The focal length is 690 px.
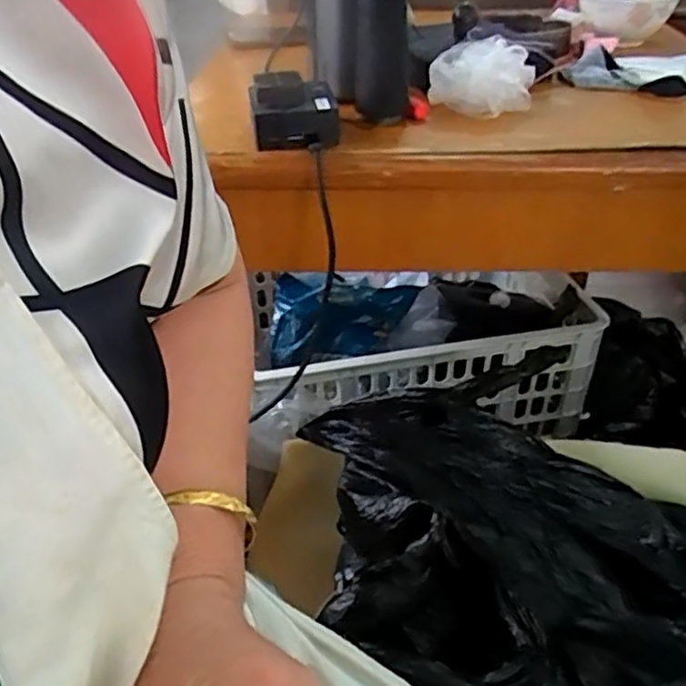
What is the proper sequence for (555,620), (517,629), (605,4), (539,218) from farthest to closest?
(605,4) → (555,620) → (539,218) → (517,629)

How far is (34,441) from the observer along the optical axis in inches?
7.58

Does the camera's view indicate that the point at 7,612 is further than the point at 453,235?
No

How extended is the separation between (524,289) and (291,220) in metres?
0.601

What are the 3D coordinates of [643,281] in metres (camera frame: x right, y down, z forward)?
(0.662, -0.135, 1.527)

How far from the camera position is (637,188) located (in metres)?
0.561

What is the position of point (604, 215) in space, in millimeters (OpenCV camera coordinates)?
(218, -107, 578)

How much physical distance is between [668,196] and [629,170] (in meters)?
0.040

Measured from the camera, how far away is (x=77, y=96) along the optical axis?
0.211 meters

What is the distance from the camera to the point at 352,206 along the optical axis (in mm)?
617

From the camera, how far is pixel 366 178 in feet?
1.851

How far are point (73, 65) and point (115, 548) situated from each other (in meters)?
0.155

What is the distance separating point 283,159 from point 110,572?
1.387ft

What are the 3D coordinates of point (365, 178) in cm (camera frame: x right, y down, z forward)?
(1.8, -13.4, 56.4)

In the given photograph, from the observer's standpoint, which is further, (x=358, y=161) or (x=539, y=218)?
(x=539, y=218)

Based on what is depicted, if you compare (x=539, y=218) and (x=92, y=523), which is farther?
(x=539, y=218)

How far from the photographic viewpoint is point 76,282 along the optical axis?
0.695ft

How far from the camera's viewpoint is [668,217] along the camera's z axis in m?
0.571

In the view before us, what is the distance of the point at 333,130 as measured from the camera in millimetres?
585

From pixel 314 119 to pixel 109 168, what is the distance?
0.380m

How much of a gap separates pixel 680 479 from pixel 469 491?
10.80 inches

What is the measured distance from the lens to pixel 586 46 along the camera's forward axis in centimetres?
81.5

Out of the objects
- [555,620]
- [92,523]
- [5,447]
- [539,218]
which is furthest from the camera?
[555,620]
